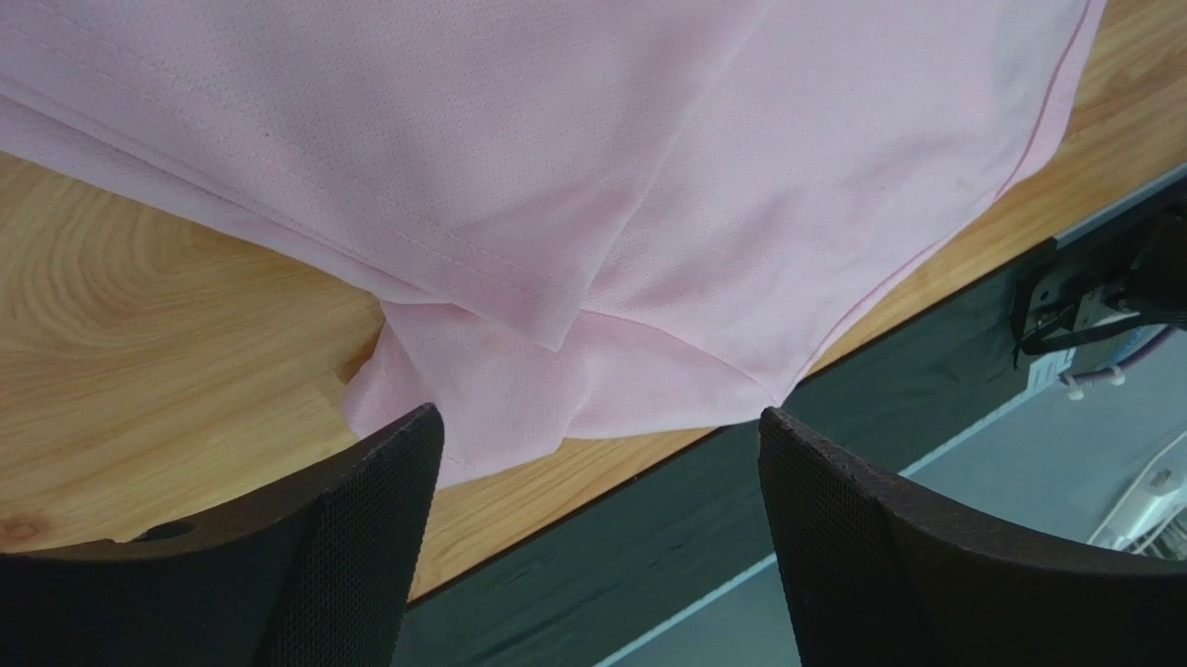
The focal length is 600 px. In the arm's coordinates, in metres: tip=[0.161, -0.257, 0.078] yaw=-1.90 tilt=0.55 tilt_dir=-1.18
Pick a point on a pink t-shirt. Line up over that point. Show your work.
Pink t-shirt: pixel (627, 181)
Where the gripper would land: (515, 302)
Gap right in the picture ≈ 0.040 m
Gap up in the picture ≈ 0.038 m
Picture right, in the arm's axes = (cos(yaw), sin(yaw)) = (cos(-1.90), sin(-1.90)) = (-0.323, -0.946)
Picture up, in the arm's axes = (-sin(yaw), cos(yaw)) = (0.946, -0.323)
Move = gap right · picture right + gap up · picture up = 0.040 · (-0.323, -0.946) + 0.038 · (0.946, -0.323) = (0.023, -0.050) m
New position = tip + move = (0.161, -0.257) + (0.023, -0.050) = (0.184, -0.307) m
Distance to move = √(0.023² + (-0.050)²) = 0.055 m
Lined up already (within 0.02 m)? 0.055 ≥ 0.02, so no
